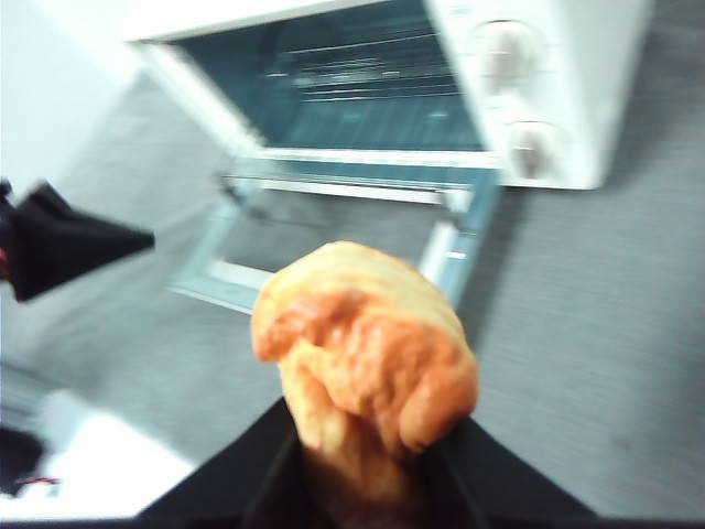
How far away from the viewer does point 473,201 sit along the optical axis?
385mm

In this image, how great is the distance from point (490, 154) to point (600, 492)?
227 mm

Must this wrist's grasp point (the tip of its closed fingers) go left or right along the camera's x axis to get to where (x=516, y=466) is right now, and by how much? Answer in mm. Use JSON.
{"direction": "right", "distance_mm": 23}

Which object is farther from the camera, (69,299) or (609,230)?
(69,299)

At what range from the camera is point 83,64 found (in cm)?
135.7

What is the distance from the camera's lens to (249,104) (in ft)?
1.658

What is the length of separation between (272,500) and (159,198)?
0.644m

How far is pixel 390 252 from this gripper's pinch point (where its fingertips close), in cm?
32.1

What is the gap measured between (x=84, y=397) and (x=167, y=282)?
14.5 cm

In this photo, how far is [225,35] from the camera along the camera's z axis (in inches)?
18.52

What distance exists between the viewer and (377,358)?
8.0 cm

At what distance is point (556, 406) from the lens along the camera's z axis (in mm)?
314

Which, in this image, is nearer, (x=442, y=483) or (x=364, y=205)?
(x=442, y=483)

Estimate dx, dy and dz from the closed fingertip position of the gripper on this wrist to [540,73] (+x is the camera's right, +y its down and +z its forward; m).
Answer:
(0.097, -0.134, 0.152)

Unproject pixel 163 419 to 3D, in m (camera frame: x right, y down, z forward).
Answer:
(-0.182, 0.144, 0.460)

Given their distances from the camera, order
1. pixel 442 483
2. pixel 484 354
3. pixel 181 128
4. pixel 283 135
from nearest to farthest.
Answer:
pixel 442 483 → pixel 484 354 → pixel 283 135 → pixel 181 128

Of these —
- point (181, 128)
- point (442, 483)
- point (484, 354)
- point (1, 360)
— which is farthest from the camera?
point (181, 128)

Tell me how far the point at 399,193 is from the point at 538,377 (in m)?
0.190

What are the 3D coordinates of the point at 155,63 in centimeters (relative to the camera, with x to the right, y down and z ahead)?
(-17.7, -17.2, 43.1)

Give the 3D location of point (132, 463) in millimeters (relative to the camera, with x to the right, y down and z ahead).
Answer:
(-206, 181, 449)

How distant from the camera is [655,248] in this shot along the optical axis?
335 mm

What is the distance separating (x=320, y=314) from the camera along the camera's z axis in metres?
0.082

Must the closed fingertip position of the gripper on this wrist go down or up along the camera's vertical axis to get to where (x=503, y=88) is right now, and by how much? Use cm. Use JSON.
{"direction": "up", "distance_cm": 13.2}

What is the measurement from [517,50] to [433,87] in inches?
9.12

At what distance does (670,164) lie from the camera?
0.359m

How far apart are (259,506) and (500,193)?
380mm

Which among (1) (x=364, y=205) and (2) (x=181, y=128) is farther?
(2) (x=181, y=128)
